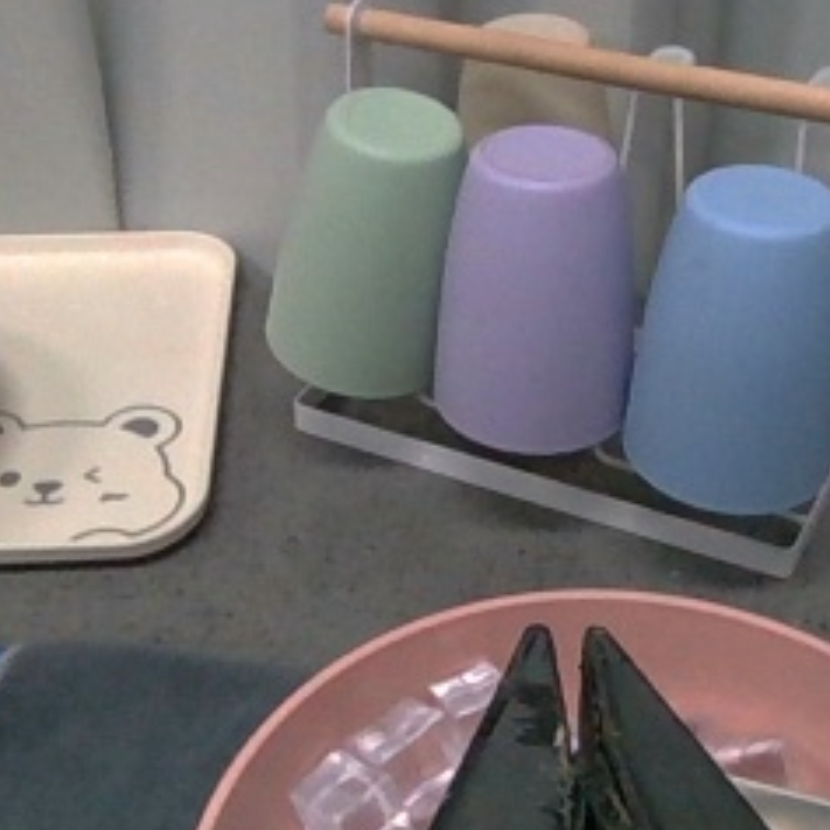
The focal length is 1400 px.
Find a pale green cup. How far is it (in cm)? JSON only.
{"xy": [369, 225], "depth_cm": 52.7}
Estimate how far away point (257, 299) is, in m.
0.750
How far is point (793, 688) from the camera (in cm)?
37.2
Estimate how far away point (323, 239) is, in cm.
54.1
